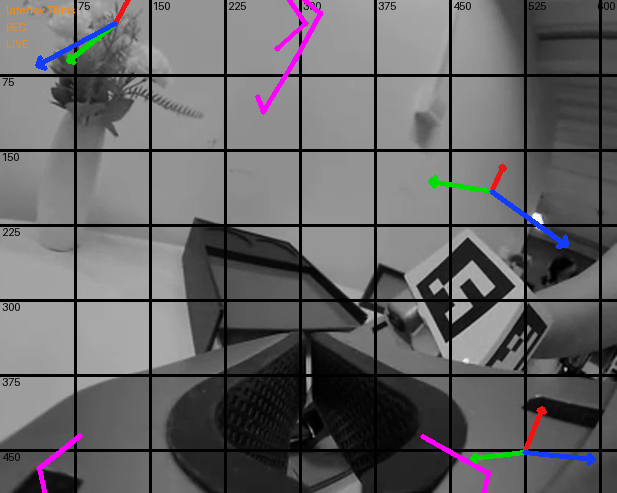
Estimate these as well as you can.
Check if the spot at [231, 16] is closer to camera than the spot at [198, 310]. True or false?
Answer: False
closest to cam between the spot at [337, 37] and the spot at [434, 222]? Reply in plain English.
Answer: Should be the spot at [337, 37].
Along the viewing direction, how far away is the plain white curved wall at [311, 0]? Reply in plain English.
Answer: The plain white curved wall at [311, 0] sits about 14.5 inches away.
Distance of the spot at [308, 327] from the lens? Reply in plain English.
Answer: Roughly 10.5 inches from the viewpoint.
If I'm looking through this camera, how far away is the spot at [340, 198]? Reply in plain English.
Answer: 24.1 inches, roughly.
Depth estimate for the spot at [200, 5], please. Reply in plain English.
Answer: 11.4 inches from the camera.
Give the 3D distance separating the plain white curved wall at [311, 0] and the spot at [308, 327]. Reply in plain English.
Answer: About 24.8 inches.
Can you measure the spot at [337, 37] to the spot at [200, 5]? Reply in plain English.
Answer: About 12.1 inches apart.
